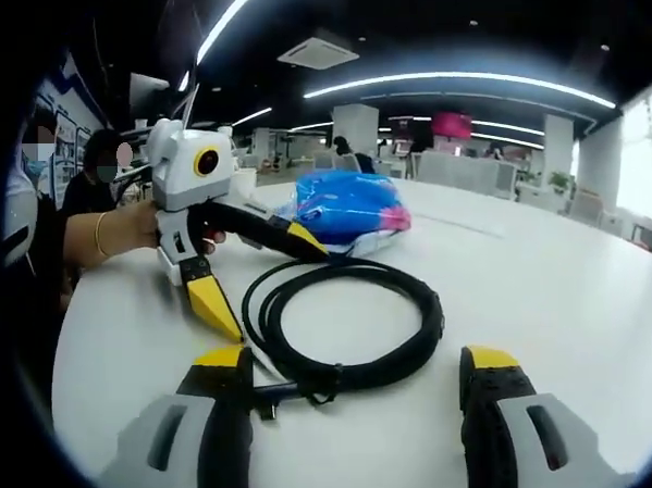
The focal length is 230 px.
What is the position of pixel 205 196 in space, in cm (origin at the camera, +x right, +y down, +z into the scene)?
(-11.5, -4.5, 19.3)

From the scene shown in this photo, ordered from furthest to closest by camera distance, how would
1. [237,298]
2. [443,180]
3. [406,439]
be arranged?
[443,180]
[237,298]
[406,439]

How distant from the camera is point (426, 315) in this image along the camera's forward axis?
0.474 ft

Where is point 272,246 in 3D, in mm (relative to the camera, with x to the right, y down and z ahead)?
(-53, 2, 225)

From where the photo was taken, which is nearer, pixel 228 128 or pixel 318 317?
pixel 318 317

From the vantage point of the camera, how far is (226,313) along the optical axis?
0.449 ft

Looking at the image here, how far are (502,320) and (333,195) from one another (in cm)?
21.7

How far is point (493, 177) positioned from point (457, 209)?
765mm

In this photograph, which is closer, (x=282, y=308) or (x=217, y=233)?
(x=282, y=308)

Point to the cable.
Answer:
[418, 330]

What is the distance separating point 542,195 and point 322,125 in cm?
440.2

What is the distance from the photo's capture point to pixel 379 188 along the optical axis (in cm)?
26.5

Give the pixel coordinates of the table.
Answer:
(549,276)

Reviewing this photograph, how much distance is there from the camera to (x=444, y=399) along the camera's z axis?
0.090m

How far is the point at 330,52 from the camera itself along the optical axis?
2398mm

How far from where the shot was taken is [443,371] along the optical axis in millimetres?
108

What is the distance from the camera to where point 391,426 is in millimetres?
81

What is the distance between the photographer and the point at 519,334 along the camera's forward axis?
119 millimetres

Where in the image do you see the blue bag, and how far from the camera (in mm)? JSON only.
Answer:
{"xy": [347, 208], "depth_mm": 252}

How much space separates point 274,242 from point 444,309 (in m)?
0.167
